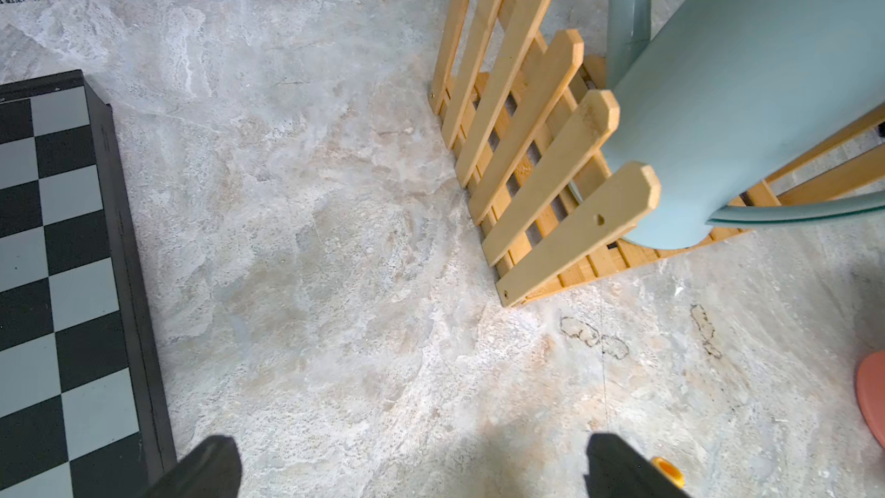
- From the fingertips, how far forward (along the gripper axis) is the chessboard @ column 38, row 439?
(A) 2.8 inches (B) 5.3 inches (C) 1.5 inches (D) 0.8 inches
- (A) 2.8 inches
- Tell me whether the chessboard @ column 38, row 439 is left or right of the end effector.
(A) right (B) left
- (B) left
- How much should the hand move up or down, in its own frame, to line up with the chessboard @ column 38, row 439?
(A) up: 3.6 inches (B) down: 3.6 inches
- (B) down: 3.6 inches
